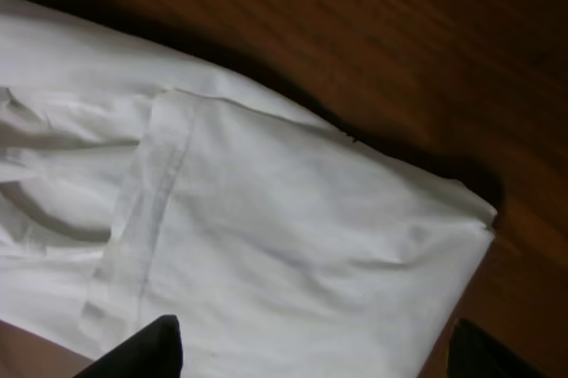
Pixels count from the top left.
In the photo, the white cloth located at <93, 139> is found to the left of the gripper.
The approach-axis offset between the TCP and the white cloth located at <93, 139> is 17.1 centimeters.
